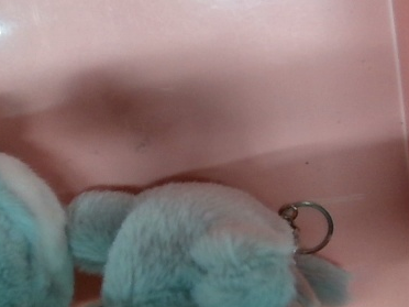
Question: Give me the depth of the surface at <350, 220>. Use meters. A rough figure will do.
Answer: Approx. 0.18 m.

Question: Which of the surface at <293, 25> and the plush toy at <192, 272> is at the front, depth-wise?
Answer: The plush toy at <192, 272>.

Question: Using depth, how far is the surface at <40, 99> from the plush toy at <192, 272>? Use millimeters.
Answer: Approx. 98 mm.

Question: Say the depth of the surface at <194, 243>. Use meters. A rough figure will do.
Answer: Approx. 0.12 m.

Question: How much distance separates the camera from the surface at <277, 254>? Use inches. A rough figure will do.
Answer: Approx. 5 in.

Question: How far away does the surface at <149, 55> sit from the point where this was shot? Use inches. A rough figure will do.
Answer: Approx. 6 in.

